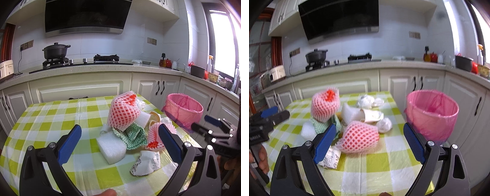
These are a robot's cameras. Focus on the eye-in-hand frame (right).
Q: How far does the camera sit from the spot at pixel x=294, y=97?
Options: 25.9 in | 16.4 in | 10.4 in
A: 25.9 in
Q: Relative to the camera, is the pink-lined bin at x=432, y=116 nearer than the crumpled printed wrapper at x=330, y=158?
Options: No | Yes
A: No
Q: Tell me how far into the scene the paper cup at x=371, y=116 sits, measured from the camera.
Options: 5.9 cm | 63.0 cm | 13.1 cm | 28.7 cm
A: 28.7 cm
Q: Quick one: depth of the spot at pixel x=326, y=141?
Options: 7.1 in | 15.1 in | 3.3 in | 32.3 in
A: 3.3 in
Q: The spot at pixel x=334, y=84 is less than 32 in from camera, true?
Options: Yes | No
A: Yes
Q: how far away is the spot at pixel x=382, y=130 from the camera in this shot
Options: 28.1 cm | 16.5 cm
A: 28.1 cm
